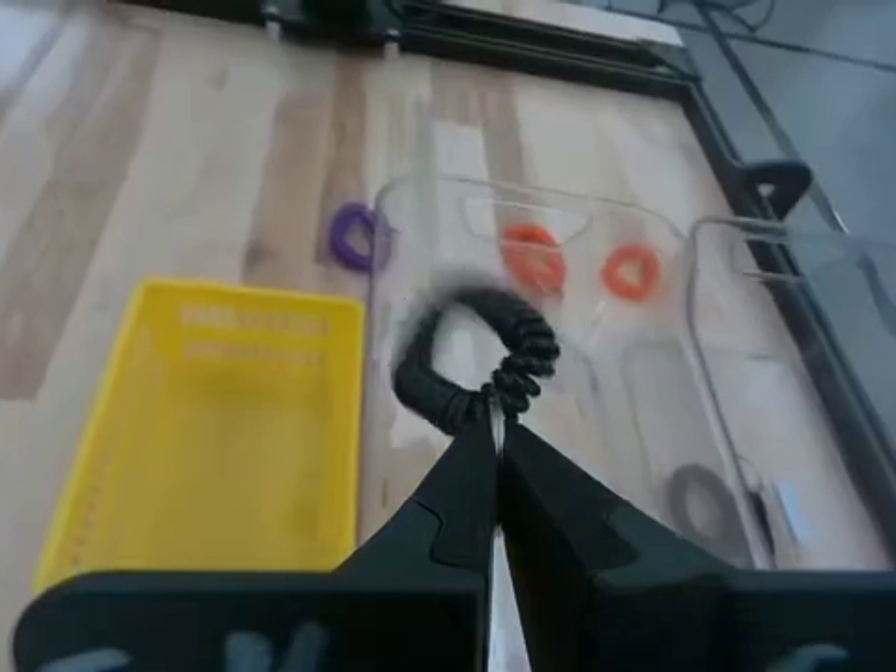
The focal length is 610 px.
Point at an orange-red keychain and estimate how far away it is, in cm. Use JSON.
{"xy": [629, 255], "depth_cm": 46.8}
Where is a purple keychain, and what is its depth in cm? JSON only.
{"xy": [354, 214], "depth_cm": 43.2}
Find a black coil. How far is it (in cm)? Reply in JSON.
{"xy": [449, 405], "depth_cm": 12.8}
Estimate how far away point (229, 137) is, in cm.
45.6
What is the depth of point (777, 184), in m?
0.551
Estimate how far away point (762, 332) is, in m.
0.451
